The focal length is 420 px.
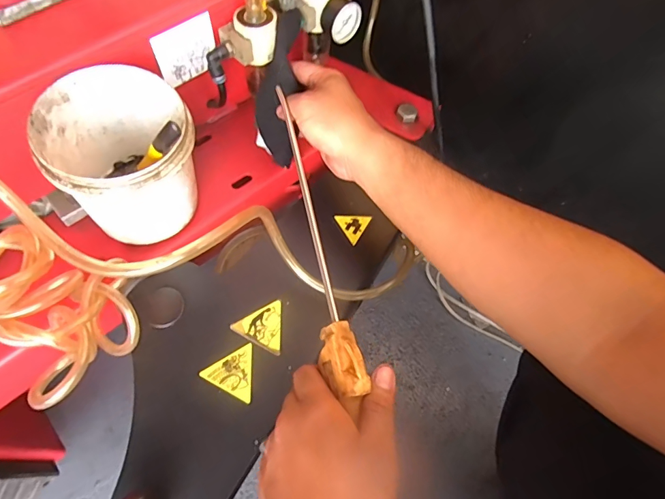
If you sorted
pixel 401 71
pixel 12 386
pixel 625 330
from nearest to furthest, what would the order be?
pixel 625 330
pixel 12 386
pixel 401 71

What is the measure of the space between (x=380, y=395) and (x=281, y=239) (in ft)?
0.538

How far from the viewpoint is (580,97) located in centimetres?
47.5

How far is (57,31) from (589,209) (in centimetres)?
61.7

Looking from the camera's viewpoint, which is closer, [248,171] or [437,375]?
[248,171]

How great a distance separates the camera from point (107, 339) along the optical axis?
1.245ft

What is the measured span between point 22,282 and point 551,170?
57.5 centimetres

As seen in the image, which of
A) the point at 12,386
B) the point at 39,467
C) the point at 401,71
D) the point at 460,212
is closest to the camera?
the point at 460,212

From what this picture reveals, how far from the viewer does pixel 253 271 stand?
1.658ft

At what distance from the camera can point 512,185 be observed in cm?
60.5

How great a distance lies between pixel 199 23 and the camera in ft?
1.363

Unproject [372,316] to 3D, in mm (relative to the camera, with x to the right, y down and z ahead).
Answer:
(69, 117, 730)

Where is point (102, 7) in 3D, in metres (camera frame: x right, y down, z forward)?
(-0.219, -0.230, 0.391)

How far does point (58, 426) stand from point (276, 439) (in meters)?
0.505

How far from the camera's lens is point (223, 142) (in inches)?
19.68

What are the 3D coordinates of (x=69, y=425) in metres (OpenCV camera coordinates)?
(-0.391, 0.261, 0.606)

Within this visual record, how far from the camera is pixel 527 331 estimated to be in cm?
30.6

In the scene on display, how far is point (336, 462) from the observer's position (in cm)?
25.2

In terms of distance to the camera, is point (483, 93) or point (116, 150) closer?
point (116, 150)

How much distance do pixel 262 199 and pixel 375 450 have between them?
0.964 ft

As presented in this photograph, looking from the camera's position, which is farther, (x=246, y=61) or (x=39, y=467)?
(x=39, y=467)

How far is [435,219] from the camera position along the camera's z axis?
0.336 m

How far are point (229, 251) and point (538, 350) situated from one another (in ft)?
1.126
